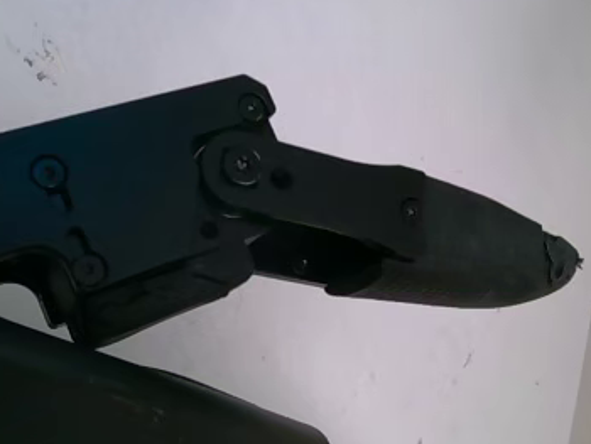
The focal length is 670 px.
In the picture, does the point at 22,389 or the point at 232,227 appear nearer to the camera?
the point at 22,389

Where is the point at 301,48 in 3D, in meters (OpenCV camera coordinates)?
(0.002, -0.055, 0.215)

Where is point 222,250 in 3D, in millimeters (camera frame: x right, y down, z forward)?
(-9, 4, 80)

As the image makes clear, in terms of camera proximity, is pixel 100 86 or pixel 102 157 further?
pixel 100 86

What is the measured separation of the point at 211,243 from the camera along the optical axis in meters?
0.079

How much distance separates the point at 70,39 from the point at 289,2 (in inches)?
3.36

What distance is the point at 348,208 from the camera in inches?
3.44

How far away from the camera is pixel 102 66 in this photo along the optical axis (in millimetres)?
152

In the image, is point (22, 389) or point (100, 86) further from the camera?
point (100, 86)

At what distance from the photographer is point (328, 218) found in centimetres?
8.6

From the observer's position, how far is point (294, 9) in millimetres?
213

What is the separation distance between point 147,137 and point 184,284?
1.8cm

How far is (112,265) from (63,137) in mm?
15

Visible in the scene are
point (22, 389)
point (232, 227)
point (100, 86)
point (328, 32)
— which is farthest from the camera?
point (328, 32)

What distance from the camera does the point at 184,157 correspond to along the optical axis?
79mm

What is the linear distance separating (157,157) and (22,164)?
0.049 feet

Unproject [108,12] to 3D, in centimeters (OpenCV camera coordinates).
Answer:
(-4.3, -4.8, 15.5)

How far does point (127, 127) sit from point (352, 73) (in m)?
0.171

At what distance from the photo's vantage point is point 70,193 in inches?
2.82

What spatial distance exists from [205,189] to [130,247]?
0.037 ft

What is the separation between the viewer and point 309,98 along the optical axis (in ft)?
0.715

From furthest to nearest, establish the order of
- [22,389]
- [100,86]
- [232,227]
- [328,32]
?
[328,32] → [100,86] → [232,227] → [22,389]

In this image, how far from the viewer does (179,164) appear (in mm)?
79
